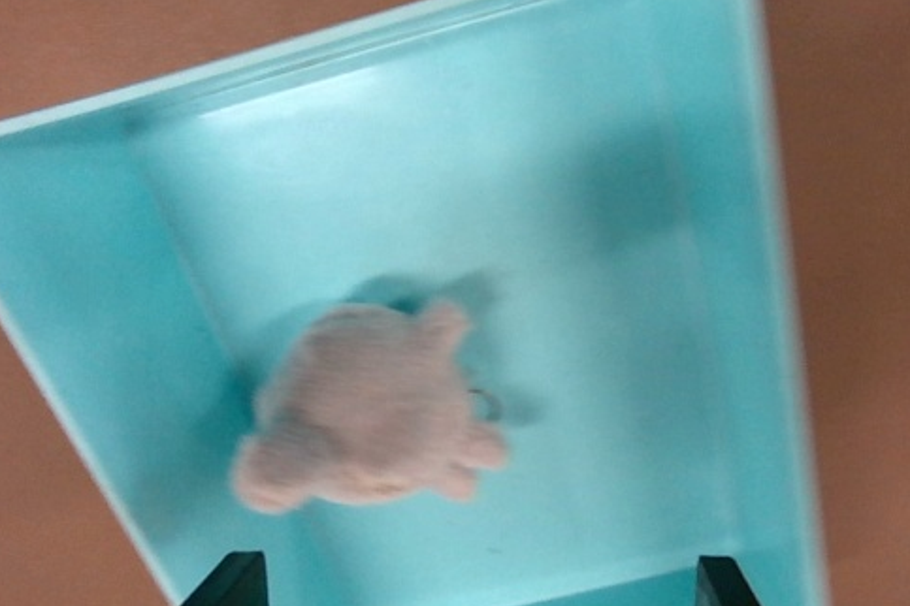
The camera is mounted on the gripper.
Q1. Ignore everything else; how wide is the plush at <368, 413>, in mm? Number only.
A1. 89

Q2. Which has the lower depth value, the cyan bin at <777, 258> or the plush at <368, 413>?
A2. cyan bin

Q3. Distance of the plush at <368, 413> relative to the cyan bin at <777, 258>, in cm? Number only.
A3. 15.8

